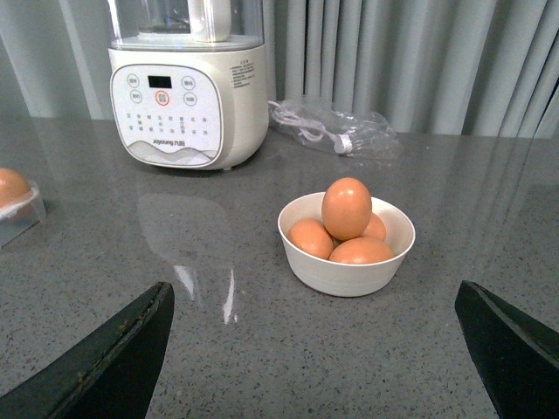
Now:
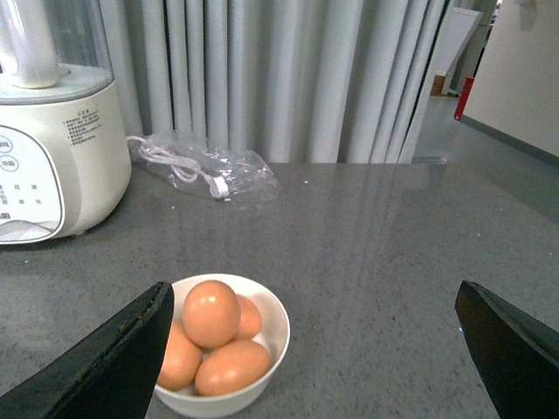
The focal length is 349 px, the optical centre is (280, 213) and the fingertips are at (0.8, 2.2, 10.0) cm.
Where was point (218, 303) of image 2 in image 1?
[355, 197]
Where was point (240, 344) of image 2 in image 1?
[368, 238]
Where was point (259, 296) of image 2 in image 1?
[386, 213]
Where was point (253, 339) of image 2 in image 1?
[379, 241]
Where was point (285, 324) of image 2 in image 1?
[410, 233]
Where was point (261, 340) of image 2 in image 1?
[385, 246]
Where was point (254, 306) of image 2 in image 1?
[380, 220]
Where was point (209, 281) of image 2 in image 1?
[348, 179]
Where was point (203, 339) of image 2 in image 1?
[338, 227]
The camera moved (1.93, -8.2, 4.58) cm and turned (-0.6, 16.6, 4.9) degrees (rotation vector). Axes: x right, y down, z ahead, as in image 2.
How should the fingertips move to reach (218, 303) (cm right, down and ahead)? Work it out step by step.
In image 1: (355, 197)
Lens distortion: small
Without the rotation = (355, 197) rotated by (0.6, -16.6, -4.9) degrees = (251, 192)
Disparity in y = 192 - 303 = -111 px
Pixels from centre = 192 - 213 = -21 px
Depth = (focal length × move down - pixels from centre × move ahead) / disparity = (349 × (-8.2) - (-21) × 4.58) / (-111) = (-2861.8 - (-96.18)) / (-111) = -2765.62 / (-111) = 24.9 cm
Right of the camera = (x - centre x) × depth / focal length = (218 - 280) × 24.9 / 349 = -4.4 cm
Down from the camera = (y - centre y) × depth / focal length = (303 - 213) × 24.9 / 349 = 6.4 cm
Offset = (right, down, depth) - fingertips = (-4.4, 6.4, 24.9) - (0.8, 2.2, 10.0) = (-5.2, 4.2, 14.9) cm
Between the fingers? no
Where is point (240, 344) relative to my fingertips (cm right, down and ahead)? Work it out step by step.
In image 1: (368, 238)
Lens distortion: small
Without the rotation = (368, 238) rotated by (0.6, -16.6, -4.9) degrees = (267, 230)
Disparity in y = 230 - 344 = -114 px
Pixels from centre = 230 - 213 = 17 px
Depth = (focal length × move down - pixels from centre × move ahead) / disparity = (349 × (-8.2) - 17 × 4.58) / (-114) = (-2861.8 - 77.86) / (-114) = -2939.66 / (-114) = 25.8 cm
Right of the camera = (x - centre x) × depth / focal length = (240 - 280) × 25.8 / 349 = -3.0 cm
Down from the camera = (y - centre y) × depth / focal length = (344 - 213) × 25.8 / 349 = 9.7 cm
Offset = (right, down, depth) - fingertips = (-3.0, 9.7, 25.8) - (0.8, 2.2, 10.0) = (-3.8, 7.5, 15.8) cm
Between the fingers? no
